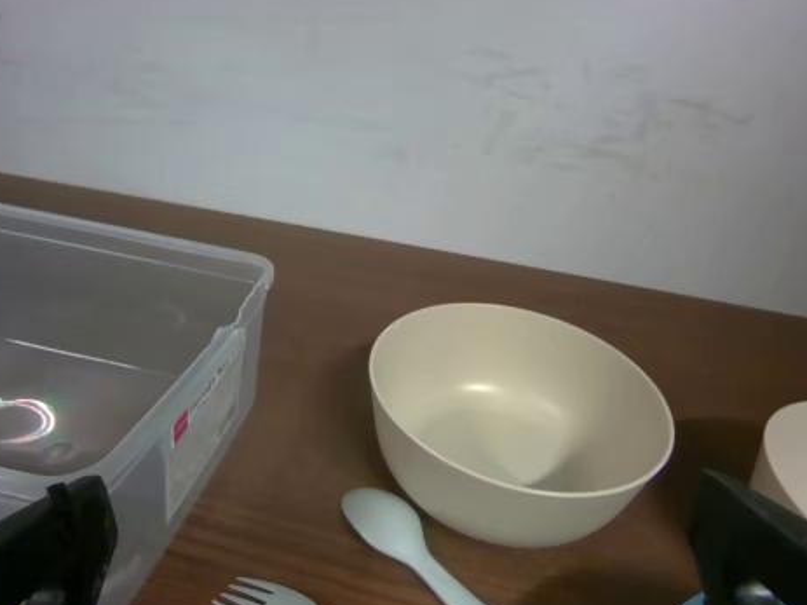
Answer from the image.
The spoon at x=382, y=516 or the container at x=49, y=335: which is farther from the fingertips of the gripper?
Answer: container
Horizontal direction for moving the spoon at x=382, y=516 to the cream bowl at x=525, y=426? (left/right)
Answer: right
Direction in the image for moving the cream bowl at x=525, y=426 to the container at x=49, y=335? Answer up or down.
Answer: up
